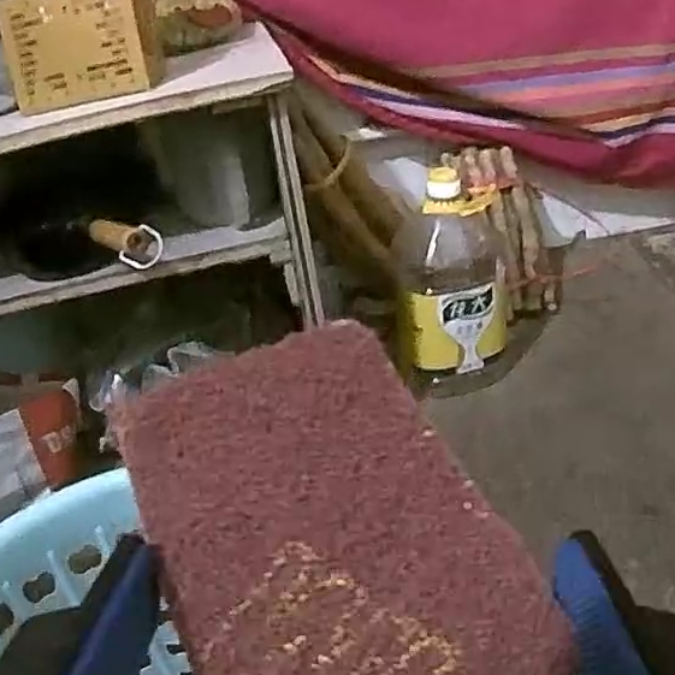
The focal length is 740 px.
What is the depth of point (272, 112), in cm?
70.9
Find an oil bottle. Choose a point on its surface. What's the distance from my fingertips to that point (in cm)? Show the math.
Where the fingertips would meet: at (359, 551), depth ≈ 12.9 cm
Oil bottle: at (446, 255), depth ≈ 103.3 cm
Ahead = object depth - fingertip depth = 103.3 - 12.9 = 90.4 cm
Right of the fingertips ≈ 13.1 cm
Down from the fingertips ≈ -16.5 cm
Straight-line distance = √(ahead² + right² + down²) = √(90.4² + 13.1² + (-16.5)²) = 92.8 cm
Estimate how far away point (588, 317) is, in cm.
124.4
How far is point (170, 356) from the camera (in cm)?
94.8
